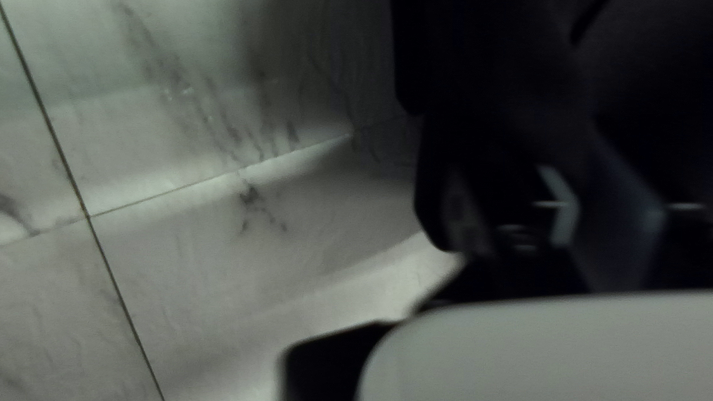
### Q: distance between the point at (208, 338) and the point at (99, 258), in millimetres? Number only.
54

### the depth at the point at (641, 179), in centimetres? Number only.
13.2

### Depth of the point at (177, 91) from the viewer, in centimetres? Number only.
14.5

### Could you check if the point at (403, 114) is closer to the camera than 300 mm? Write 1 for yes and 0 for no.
1

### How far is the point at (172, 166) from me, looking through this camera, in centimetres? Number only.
15.9

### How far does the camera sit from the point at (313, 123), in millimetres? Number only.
170

